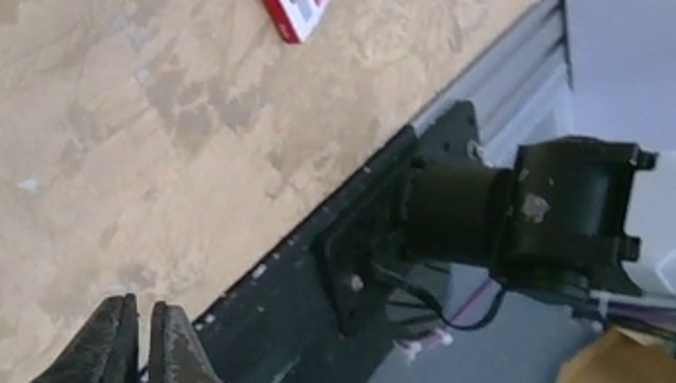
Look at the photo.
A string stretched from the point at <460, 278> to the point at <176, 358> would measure 21.2 in.
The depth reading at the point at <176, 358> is 4.3 in.
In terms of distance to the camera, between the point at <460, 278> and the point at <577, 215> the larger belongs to the point at <460, 278>.
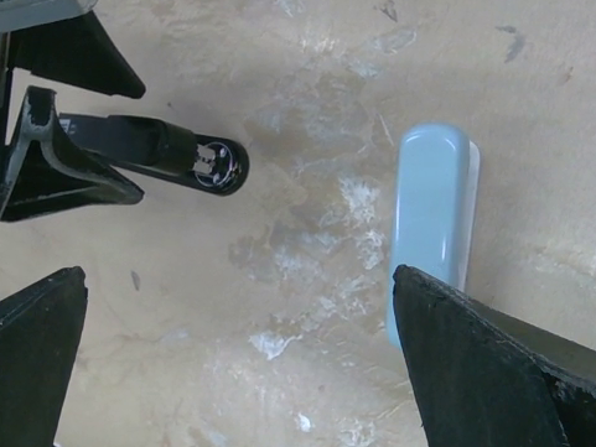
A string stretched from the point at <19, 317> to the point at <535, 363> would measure 3.6 in.
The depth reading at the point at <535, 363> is 3.3 in.
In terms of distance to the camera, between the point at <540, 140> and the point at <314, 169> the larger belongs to the point at <314, 169>.
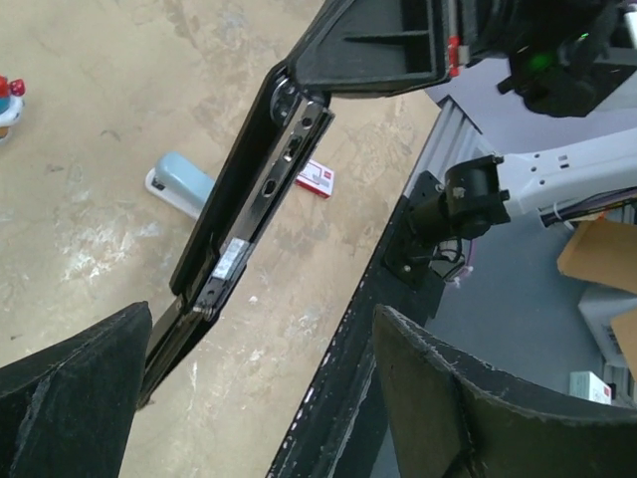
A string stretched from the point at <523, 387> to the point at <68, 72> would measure 19.5 in.
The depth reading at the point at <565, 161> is 19.2 in.
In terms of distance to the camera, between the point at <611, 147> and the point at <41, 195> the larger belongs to the point at <611, 147>.
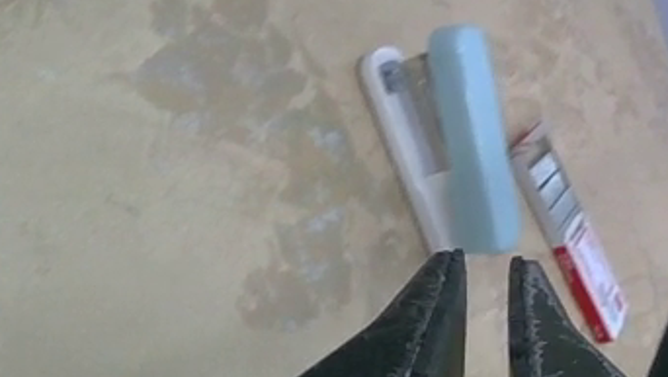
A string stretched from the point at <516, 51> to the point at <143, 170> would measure 11.6 in.
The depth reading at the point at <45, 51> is 10.9 in.
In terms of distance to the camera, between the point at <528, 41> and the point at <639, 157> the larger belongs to the point at <639, 157>.
